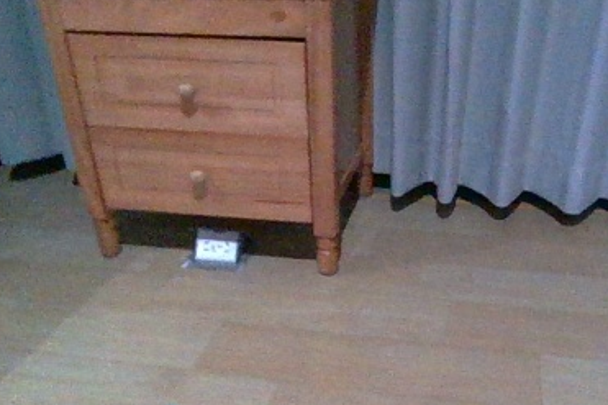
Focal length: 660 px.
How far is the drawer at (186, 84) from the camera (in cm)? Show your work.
True size ~ 13.8 cm
Endpoints: (185, 131), (189, 37)
Size in pixels = sqrt((189 - 185)**2 + (131 - 37)**2) = 94 px
Depth = focal length * true size / size in pixels = 660 * 13.8 / 94 = 96.9 cm
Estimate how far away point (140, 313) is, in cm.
107.3
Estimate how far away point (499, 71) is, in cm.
117.4
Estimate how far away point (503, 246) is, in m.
1.287
